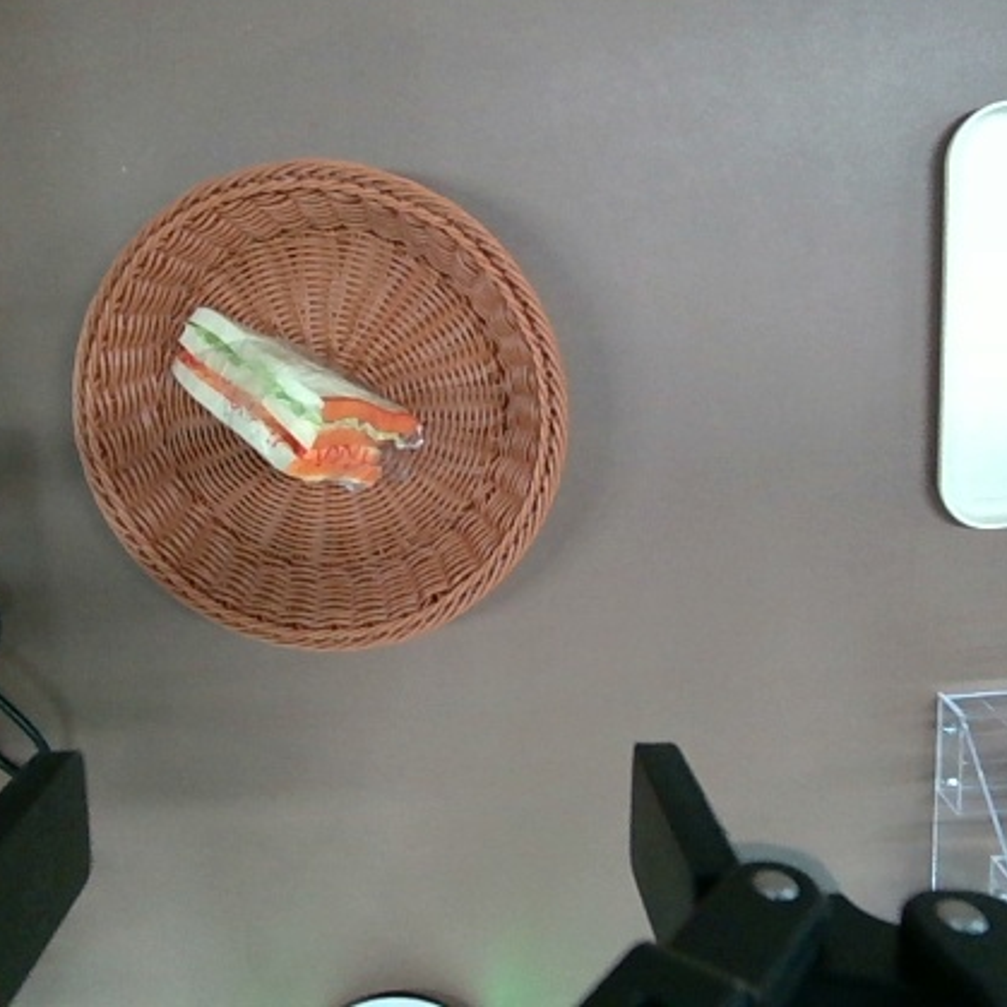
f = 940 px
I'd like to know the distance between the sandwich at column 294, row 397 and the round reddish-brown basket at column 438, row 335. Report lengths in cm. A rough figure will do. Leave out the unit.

11

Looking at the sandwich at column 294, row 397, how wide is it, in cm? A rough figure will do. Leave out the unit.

6

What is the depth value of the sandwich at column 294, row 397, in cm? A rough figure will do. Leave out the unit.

51

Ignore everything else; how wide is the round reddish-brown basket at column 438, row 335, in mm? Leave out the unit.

295

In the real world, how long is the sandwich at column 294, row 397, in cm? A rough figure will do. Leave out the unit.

14

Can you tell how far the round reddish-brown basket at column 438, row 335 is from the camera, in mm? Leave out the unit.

583

